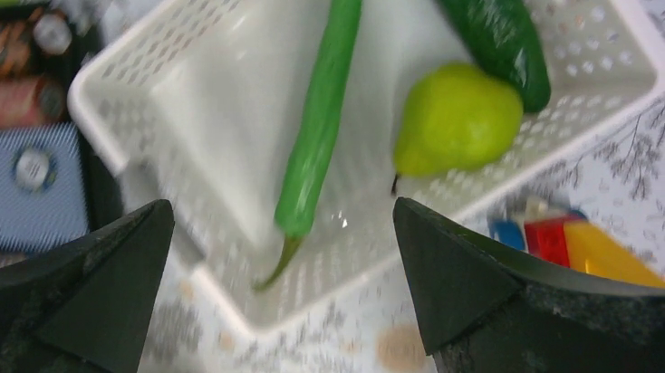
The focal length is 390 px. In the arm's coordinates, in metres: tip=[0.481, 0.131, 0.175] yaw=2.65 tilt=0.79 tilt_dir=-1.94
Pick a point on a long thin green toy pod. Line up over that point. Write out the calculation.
Long thin green toy pod: at (305, 165)
Spot straight below the gripper: (308, 167)
Error right in the image ≈ -0.002 m
Error up in the image ≈ 0.001 m
Image right, in the arm's axes = (cos(yaw), sin(yaw)) = (cos(2.65), sin(2.65)) = (-0.882, 0.472)
Image up, in the arm's axes = (-sin(yaw), cos(yaw)) = (-0.472, -0.882)
Move = error right × image right + error up × image up = -0.002 × (-0.882, 0.472) + 0.001 × (-0.472, -0.882) = (0.001, -0.002) m
Target = tip + move = (0.481, 0.131) + (0.001, -0.002) = (0.482, 0.129) m
Distance to move = √(0.001² + (-0.002)²) = 0.002 m
Already lined up (within 0.02 m)? 0.002 < 0.02, so yes
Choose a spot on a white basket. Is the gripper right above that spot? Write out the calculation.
White basket: at (188, 92)
Spot straight below the gripper: (308, 167)
Error right in the image ≈ -0.101 m
Error up in the image ≈ 0.057 m
Image right, in the arm's axes = (cos(yaw), sin(yaw)) = (cos(2.65), sin(2.65)) = (-0.882, 0.472)
Image up, in the arm's axes = (-sin(yaw), cos(yaw)) = (-0.472, -0.882)
Move = error right × image right + error up × image up = -0.101 × (-0.882, 0.472) + 0.057 × (-0.472, -0.882) = (0.062, -0.098) m
Target = tip + move = (0.481, 0.131) + (0.062, -0.098) = (0.543, 0.033) m
Distance to move = √(0.062² + (-0.098)²) = 0.116 m
Lined up (within 0.02 m)? 0.116 ≥ 0.02, so no
